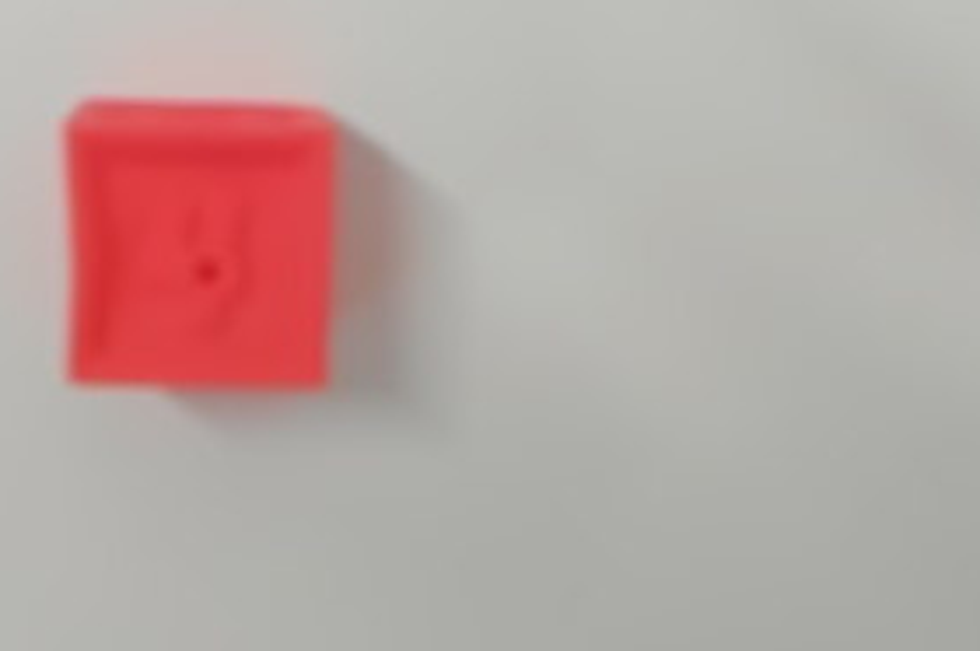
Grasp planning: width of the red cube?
~51 mm
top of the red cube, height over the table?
~49 mm
